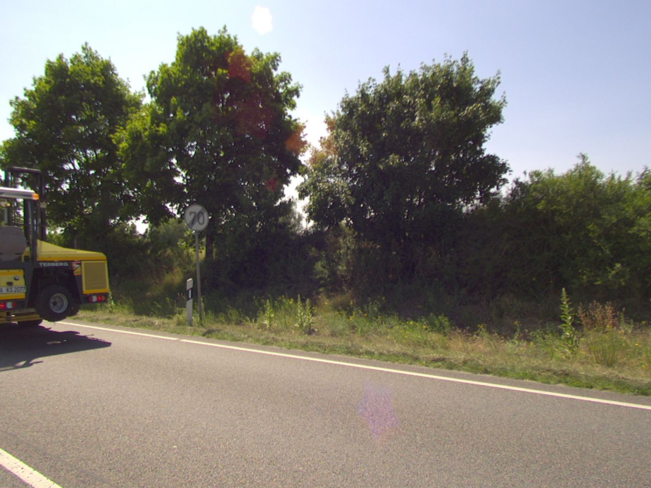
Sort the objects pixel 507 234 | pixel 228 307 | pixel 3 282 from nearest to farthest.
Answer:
pixel 3 282 → pixel 507 234 → pixel 228 307

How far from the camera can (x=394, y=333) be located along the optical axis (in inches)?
416

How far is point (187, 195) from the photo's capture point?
57.3 ft

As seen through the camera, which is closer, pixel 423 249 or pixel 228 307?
pixel 423 249

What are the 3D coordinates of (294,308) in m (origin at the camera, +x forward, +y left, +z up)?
(12.32, 0.79, -1.55)

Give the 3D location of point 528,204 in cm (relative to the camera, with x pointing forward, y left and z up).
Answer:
(1140, -443, 84)

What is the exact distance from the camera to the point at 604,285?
10381 mm

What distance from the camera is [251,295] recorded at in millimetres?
15074

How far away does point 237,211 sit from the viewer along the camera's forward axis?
17.3m

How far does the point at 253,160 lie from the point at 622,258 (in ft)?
35.5

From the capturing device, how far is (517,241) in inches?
459

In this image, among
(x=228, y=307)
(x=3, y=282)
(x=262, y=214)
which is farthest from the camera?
(x=262, y=214)

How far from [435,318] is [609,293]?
337cm

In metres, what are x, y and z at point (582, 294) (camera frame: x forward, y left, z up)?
(10.63, -5.21, -1.01)

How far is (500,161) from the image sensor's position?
13.1 meters

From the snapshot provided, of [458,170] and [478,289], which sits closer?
[478,289]

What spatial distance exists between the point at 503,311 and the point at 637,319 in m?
2.33

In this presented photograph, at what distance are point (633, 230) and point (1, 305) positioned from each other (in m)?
11.3

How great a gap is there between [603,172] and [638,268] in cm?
213

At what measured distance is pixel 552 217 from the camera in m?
11.3

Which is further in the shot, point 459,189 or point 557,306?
point 459,189

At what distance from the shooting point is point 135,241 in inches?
986

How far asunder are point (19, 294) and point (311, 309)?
7250 mm
